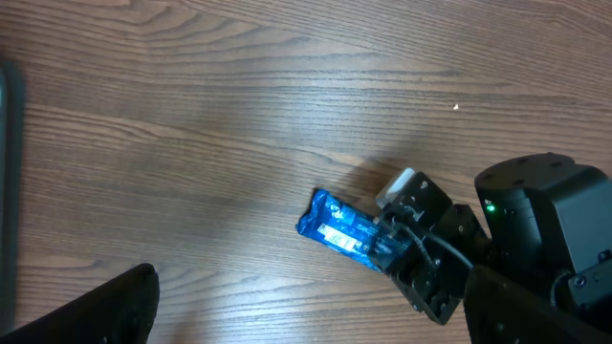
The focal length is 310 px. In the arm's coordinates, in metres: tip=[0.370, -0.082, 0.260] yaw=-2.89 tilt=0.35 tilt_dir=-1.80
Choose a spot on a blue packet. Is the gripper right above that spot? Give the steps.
Blue packet: pixel (335, 224)
Going straight down, the gripper lands at: (268, 168)
Error right in the picture ≈ 0.075 m
Error up in the picture ≈ -0.064 m
Picture right, in the arm's axes = (cos(yaw), sin(yaw)) = (cos(-2.89), sin(-2.89)) = (-0.969, -0.249)
Picture up, in the arm's axes = (-sin(yaw), cos(yaw)) = (0.249, -0.969)
Move = error right × picture right + error up × picture up = 0.075 × (-0.969, -0.249) + (-0.064) × (0.249, -0.969) = (-0.089, 0.043) m
Target = tip + move = (0.370, -0.082) + (-0.089, 0.043) = (0.281, -0.039) m
Length of the move = √((-0.089)² + 0.043²) = 0.099 m
Lined up (within 0.02 m)? 0.099 ≥ 0.02, so no
